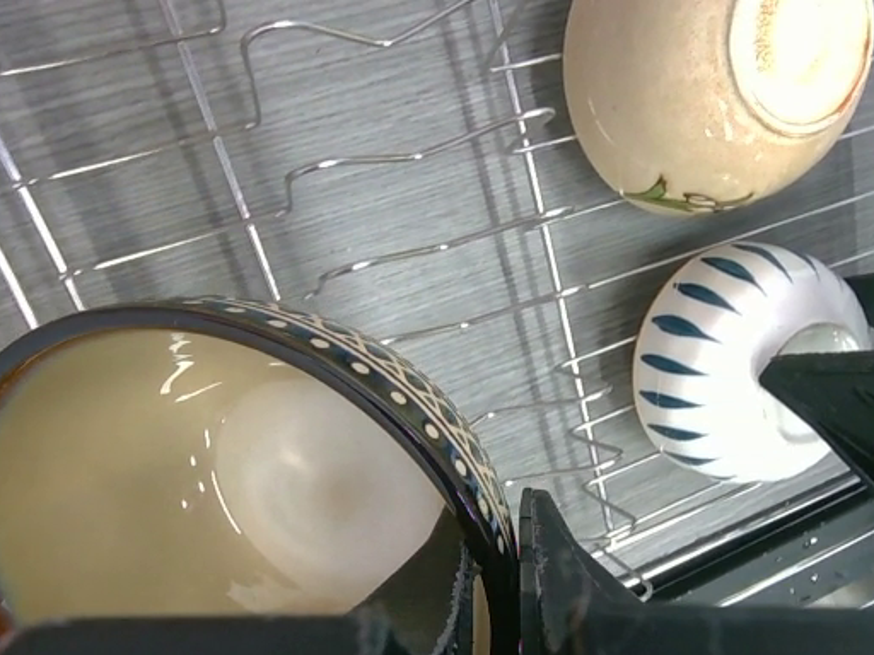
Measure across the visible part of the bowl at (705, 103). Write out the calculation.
Physical size: about 10.1 cm
Edge pixels: (569, 108), (854, 108)
Size in the image = 854 - 569 = 285 px
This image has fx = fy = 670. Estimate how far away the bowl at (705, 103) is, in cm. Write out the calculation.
Distance = focal length * physical size / size in the image = 670 * 10.1 / 285 = 23.7 cm
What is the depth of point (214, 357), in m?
0.140
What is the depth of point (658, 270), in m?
0.326
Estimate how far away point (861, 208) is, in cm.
35.7
